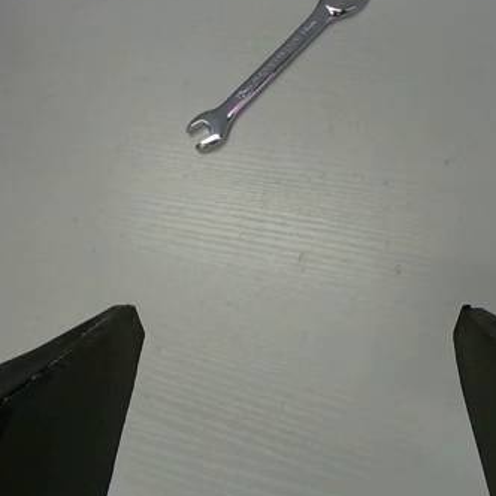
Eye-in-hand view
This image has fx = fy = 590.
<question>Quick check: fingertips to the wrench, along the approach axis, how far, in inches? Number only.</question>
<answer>9.5</answer>
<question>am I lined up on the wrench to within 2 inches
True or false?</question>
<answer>false</answer>
